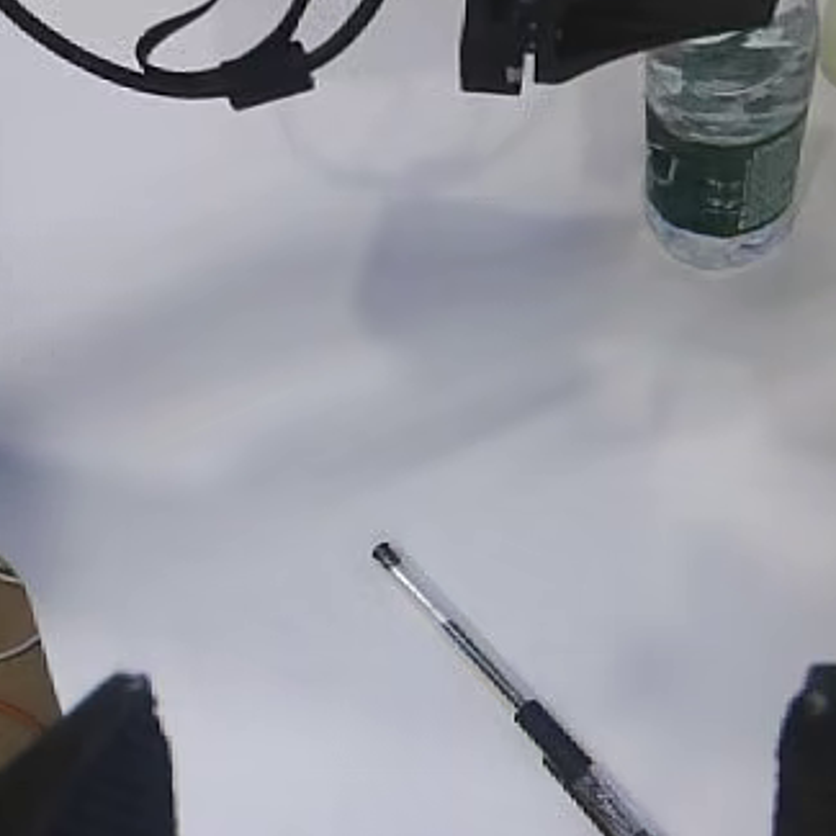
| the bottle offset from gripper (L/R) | Right by 9.9cm. |
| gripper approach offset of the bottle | 35.1cm. |
